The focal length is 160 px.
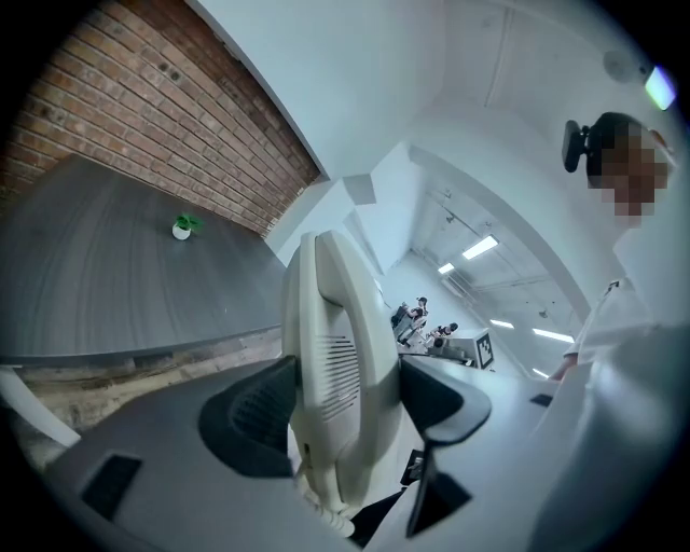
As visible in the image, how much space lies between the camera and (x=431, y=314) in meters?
4.689

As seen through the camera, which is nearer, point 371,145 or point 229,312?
point 229,312

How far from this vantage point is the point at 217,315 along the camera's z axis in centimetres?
35.1

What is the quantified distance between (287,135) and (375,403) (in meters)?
1.187

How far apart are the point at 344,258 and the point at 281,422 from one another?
0.322 ft

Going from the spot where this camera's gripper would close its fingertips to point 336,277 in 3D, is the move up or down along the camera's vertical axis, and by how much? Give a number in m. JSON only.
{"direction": "up", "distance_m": 0.054}

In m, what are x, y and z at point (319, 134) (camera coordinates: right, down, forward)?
(-0.144, -0.837, 0.760)

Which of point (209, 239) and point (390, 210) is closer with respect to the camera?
point (209, 239)

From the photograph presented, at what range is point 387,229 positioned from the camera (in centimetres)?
263.8

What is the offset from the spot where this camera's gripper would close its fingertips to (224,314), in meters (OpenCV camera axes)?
(-0.329, 0.044, 0.265)

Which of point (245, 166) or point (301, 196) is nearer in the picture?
point (245, 166)

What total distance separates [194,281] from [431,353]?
1.951 ft

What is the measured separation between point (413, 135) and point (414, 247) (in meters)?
4.405

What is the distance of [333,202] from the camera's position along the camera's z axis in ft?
4.005

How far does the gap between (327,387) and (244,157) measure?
108.2 centimetres

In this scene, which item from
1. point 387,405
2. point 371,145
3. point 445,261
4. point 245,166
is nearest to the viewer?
point 387,405

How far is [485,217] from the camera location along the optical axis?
211.4 centimetres

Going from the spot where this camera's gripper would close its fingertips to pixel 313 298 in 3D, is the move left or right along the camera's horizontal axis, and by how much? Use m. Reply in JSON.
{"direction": "left", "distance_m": 0.026}

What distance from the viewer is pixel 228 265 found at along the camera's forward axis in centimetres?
54.5

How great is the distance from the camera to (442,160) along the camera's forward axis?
3.237 ft

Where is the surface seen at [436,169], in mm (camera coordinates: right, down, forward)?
(773, -918, 1124)

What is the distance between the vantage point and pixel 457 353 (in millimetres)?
217

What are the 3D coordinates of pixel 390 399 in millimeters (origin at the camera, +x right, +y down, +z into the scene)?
(24, 62, 71)

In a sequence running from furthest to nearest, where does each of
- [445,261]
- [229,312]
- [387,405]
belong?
[445,261] → [229,312] → [387,405]

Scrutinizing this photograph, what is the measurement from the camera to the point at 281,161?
861 millimetres

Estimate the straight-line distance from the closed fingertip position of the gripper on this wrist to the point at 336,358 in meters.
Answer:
0.022

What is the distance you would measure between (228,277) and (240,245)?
0.349 meters
